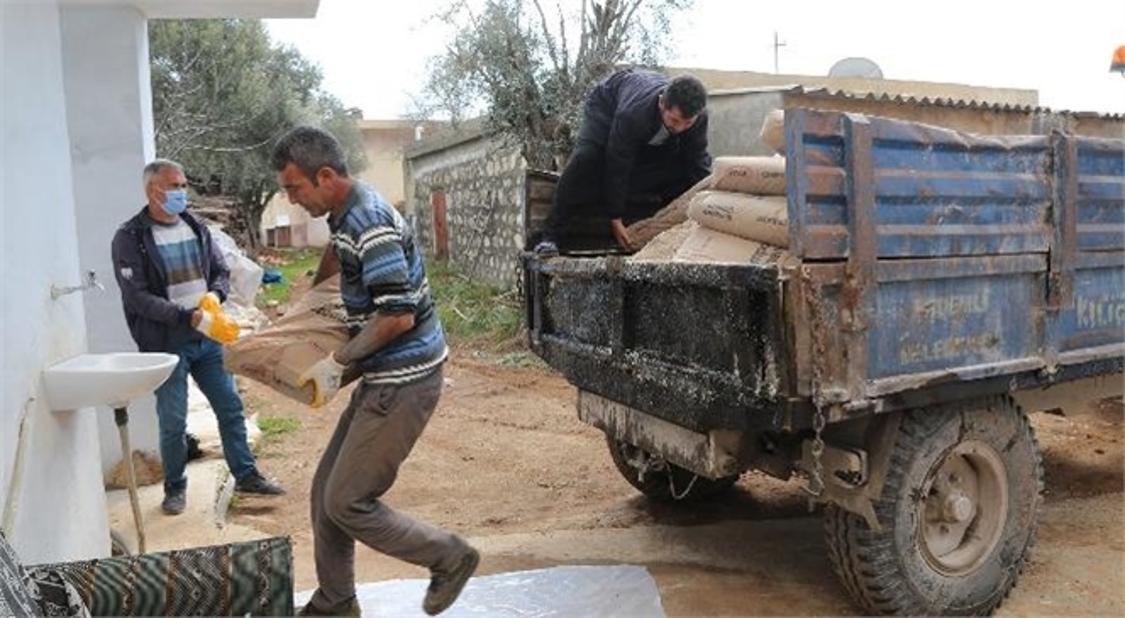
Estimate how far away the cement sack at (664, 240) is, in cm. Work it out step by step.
Edges: (638, 261), (692, 221)
Physical span ≈ 28.7 cm
Apparent span = √((692 - 638)² + (261 - 221)²) = 67 px
Focal length ≈ 920 px
Depth = focal length · physical span / apparent span = 920 · 28.7 / 67 = 394.1 cm
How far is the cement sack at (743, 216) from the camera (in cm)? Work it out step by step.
Edges: (689, 203), (789, 230)
Physical span ≈ 37.7 cm
Apparent span = √((789 - 689)² + (230 - 203)²) = 104 px
Depth = focal length · physical span / apparent span = 920 · 37.7 / 104 = 333.5 cm
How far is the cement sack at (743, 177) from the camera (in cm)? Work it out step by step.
Edges: (711, 174), (786, 174)
Physical span ≈ 27.7 cm
Apparent span = 786 - 711 = 75 px
Depth = focal length · physical span / apparent span = 920 · 27.7 / 75 = 339.8 cm
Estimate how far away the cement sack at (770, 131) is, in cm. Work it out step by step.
Edges: (775, 109), (776, 153)
Physical span ≈ 15.6 cm
Apparent span = √((776 - 775)² + (153 - 109)²) = 44 px
Depth = focal length · physical span / apparent span = 920 · 15.6 / 44 = 326.2 cm
